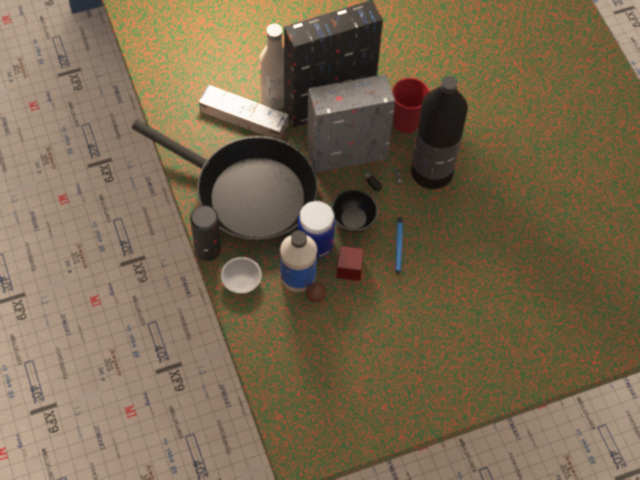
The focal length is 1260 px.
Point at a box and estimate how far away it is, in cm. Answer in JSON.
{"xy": [349, 122], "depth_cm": 244.9}
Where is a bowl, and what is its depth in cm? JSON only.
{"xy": [241, 275], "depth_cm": 246.3}
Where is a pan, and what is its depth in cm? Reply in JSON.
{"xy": [249, 183], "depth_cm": 256.4}
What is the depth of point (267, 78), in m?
2.564
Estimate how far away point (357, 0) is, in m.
2.801
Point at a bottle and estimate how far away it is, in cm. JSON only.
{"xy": [272, 69], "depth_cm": 253.3}
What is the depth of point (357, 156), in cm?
256.8
